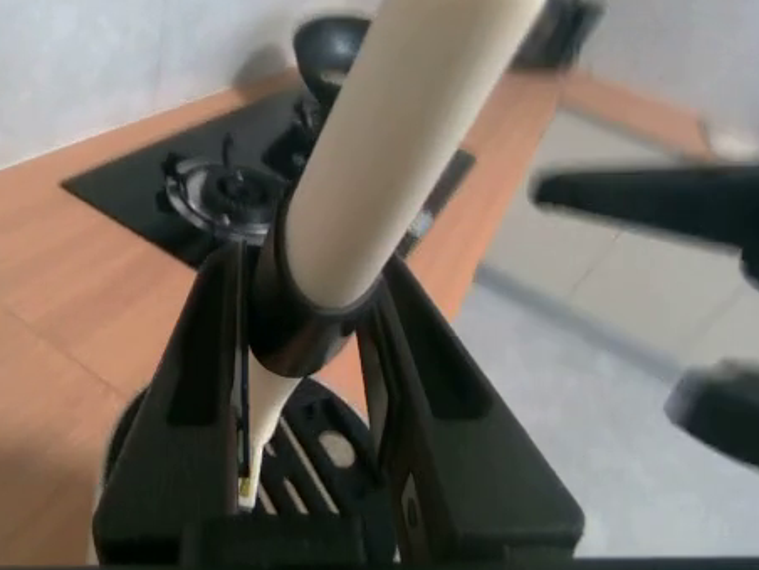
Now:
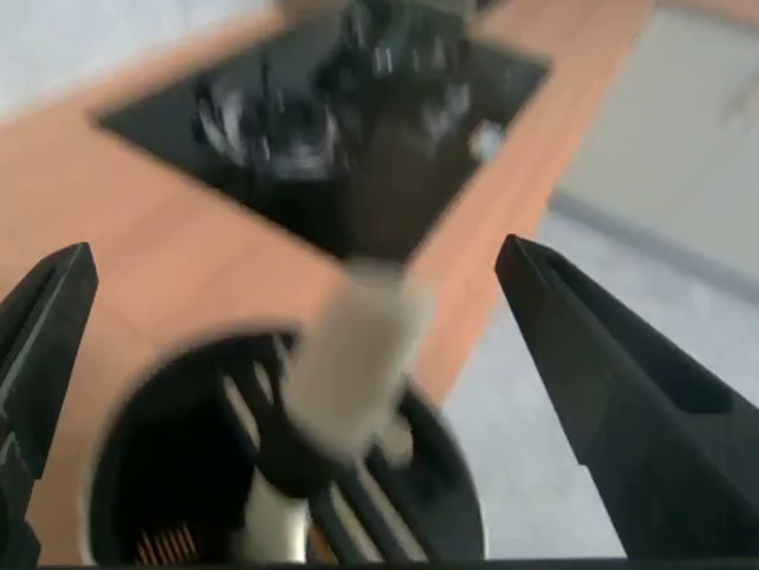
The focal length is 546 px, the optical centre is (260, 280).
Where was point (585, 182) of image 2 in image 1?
[505, 255]
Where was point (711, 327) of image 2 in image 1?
[615, 390]
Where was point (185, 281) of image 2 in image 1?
[151, 342]
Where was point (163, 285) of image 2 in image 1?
[131, 345]
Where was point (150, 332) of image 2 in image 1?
[118, 390]
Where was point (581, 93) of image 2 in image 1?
[500, 181]
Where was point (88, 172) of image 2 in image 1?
[58, 235]
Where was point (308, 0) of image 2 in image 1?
[262, 83]
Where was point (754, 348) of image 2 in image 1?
[652, 410]
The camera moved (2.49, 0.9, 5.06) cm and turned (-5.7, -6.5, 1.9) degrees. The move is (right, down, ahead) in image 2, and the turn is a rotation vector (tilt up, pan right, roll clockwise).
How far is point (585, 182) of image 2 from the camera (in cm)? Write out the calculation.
In image 1: (505, 255)
Lens distortion: small
With the camera's turn undone = (505, 255) rotated by (5.7, 6.5, -1.9) degrees = (585, 187)
Parallax in y = 187 - 182 = 5 px, too small to triangulate
Depth ≈ 180.0 cm
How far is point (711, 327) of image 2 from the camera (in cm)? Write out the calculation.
In image 1: (615, 390)
Lens distortion: small
With the camera's turn undone = (615, 390) rotated by (5.7, 6.5, -1.9) degrees = (707, 328)
Parallax in x = 707 - 711 = -4 px, too small to triangulate
Depth ≈ 170.2 cm
